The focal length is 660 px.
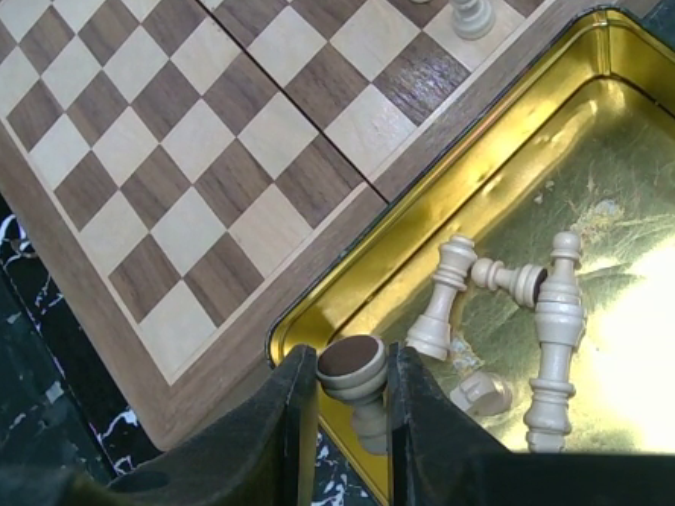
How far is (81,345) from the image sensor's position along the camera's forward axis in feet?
1.133

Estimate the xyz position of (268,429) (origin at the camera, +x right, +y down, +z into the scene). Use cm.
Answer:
(-1.0, 2.5, 9.3)

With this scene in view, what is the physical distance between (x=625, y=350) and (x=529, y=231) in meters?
0.058

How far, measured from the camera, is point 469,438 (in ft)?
0.287

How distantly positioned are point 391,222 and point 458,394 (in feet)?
0.238

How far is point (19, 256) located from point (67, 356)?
0.228ft

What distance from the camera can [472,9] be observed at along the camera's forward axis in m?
0.250

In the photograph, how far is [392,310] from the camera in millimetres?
270

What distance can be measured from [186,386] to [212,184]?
0.089 meters

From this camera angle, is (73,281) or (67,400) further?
(67,400)

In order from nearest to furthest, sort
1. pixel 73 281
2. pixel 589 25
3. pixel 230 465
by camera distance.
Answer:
pixel 230 465, pixel 589 25, pixel 73 281

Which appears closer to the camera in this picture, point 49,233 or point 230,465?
point 230,465

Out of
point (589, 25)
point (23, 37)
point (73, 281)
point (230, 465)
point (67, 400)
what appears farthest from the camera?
point (23, 37)

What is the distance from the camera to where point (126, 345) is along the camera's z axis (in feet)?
0.986

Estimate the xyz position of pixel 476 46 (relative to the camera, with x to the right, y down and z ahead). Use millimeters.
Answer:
(55, -81, 260)

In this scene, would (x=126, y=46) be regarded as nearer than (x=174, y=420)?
No

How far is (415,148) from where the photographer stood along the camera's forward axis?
0.261 m

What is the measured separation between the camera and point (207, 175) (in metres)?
0.301

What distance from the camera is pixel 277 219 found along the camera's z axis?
281 millimetres

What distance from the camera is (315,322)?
254 millimetres

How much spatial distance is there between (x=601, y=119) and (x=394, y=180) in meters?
0.084

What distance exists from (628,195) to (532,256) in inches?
1.66

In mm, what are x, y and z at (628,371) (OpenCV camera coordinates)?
(105, 43, 229)
